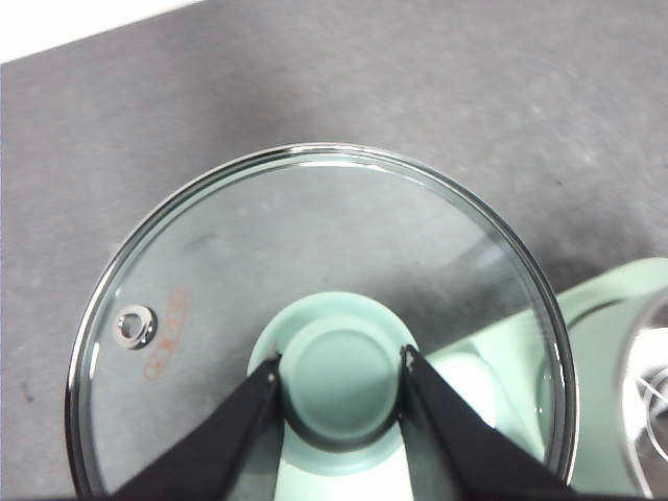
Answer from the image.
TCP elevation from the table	24.7 centimeters.
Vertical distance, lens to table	37.3 centimeters.
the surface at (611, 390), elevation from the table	13.6 centimeters.
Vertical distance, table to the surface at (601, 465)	11.6 centimeters.
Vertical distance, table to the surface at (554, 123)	0.0 centimeters.
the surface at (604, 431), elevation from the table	12.8 centimeters.
